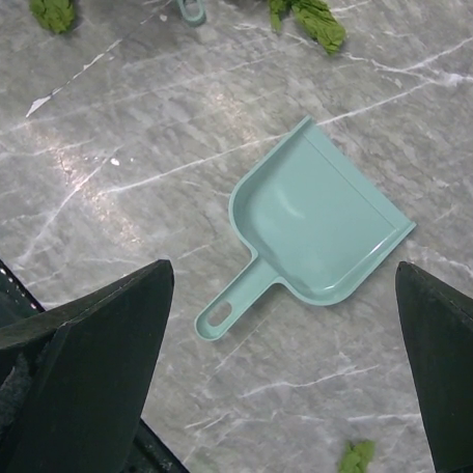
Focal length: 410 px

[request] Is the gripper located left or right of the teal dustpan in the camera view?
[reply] Left
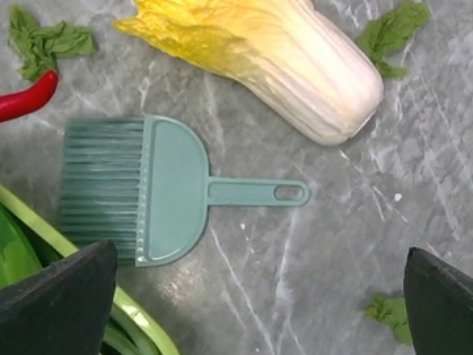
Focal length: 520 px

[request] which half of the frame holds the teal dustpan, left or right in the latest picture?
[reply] Left
